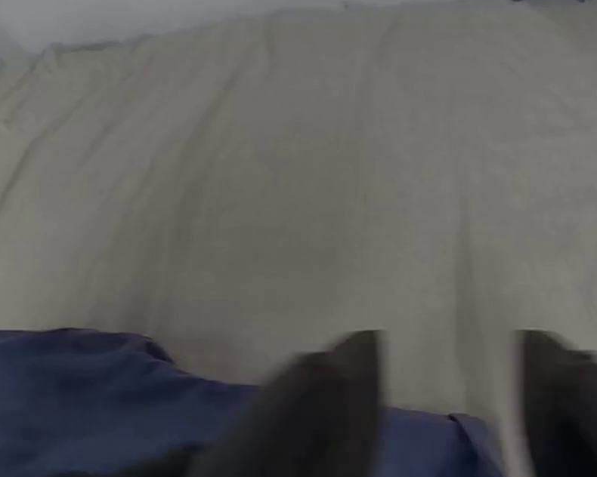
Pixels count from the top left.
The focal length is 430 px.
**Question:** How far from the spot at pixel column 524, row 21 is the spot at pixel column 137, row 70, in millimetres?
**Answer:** 692 mm

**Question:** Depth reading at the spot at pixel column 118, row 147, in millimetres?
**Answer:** 510 mm

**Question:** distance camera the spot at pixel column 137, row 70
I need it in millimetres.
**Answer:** 720 mm

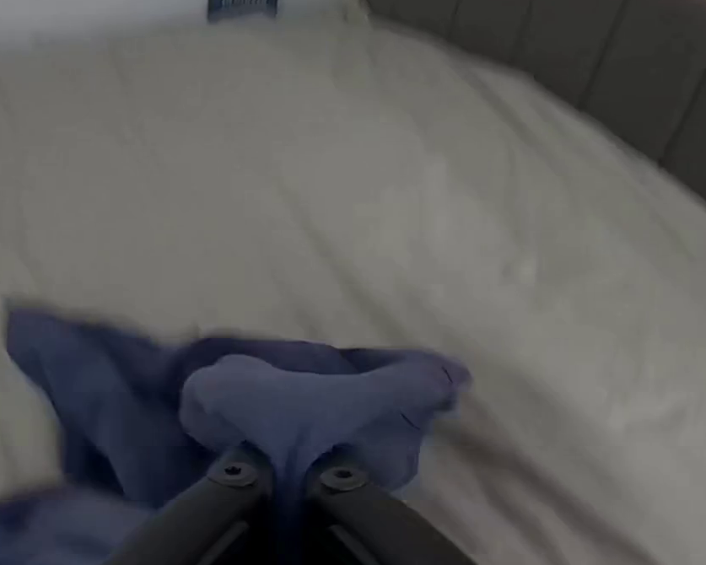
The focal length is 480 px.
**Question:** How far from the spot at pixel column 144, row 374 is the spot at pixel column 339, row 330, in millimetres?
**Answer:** 144 mm

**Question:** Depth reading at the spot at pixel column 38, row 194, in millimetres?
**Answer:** 374 mm

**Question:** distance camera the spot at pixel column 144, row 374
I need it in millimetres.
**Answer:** 262 mm

